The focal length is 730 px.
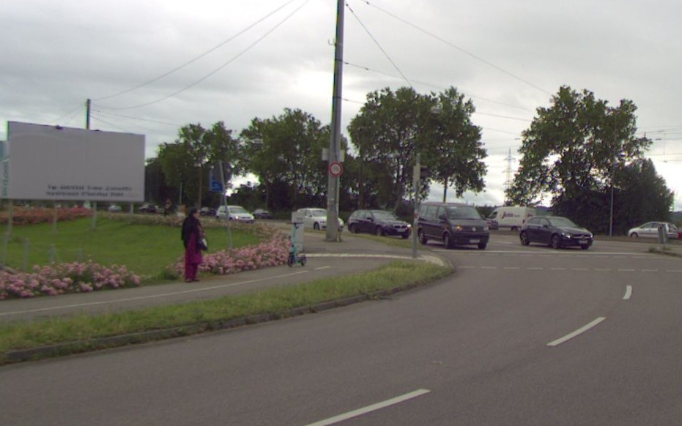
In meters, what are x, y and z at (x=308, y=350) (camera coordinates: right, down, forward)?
(-0.37, 1.63, 8.97)

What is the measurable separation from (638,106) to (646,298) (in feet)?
203

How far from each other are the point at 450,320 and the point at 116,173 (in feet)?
147

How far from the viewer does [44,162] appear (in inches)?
1980

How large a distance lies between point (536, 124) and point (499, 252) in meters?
45.3

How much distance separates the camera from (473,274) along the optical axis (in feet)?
64.5

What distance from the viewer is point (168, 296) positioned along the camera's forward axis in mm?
13838

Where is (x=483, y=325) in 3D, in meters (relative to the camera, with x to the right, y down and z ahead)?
(2.12, 1.62, 10.64)

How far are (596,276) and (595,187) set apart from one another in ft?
175

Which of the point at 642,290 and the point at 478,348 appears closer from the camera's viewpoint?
the point at 478,348

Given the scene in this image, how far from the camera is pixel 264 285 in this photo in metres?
15.4

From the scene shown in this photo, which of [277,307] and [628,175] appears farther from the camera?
[628,175]

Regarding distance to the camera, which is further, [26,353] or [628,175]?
[628,175]

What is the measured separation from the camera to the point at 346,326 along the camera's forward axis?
10942 millimetres

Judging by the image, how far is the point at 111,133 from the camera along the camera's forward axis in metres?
52.5

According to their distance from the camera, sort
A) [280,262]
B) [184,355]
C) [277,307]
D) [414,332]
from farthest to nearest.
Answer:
[280,262], [277,307], [414,332], [184,355]

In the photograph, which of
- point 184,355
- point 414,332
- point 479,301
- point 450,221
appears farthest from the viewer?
point 450,221

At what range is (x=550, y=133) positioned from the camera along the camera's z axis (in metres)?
68.5

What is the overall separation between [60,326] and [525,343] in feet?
19.4

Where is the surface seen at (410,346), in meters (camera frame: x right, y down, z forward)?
(0.89, 1.62, 9.07)

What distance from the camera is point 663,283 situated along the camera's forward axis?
16724 mm

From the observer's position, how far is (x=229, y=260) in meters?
19.5

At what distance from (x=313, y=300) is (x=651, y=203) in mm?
59531
